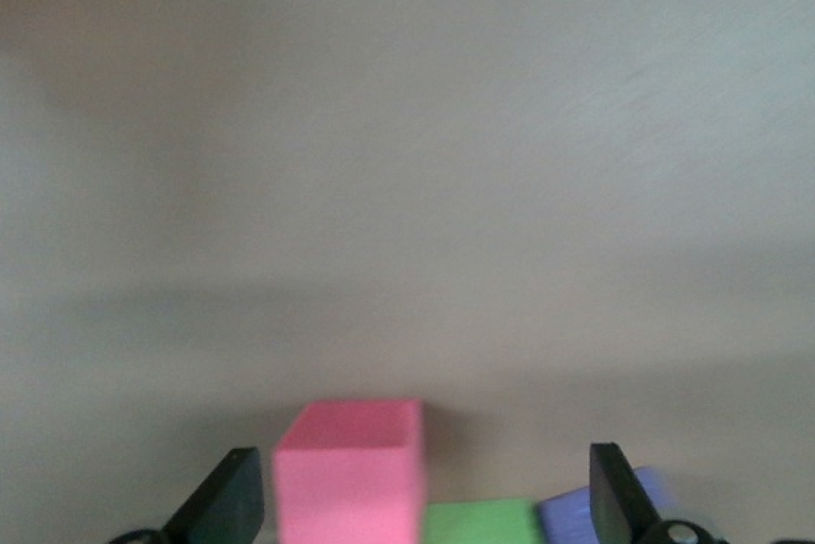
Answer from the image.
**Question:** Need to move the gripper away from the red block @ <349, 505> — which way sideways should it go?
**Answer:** right

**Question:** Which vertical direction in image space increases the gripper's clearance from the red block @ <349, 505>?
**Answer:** up

